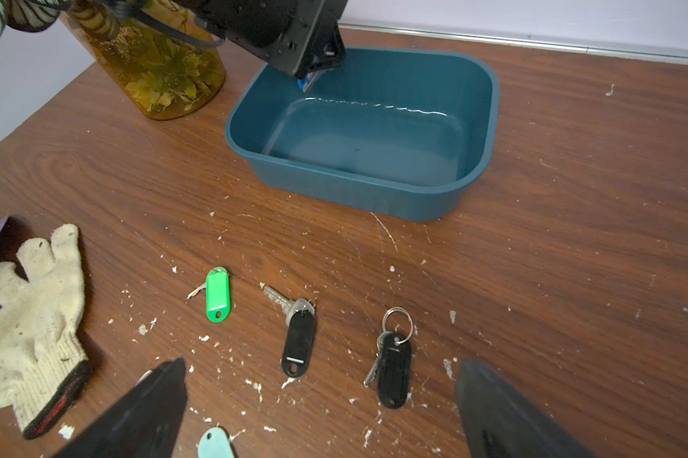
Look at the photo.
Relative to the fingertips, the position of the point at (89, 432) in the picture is lower.
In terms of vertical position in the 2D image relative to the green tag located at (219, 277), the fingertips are further down.
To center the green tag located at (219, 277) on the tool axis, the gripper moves 8.9 centimeters left and 9.8 centimeters down.
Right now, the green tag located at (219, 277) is 21.6 centimeters from the gripper tips.
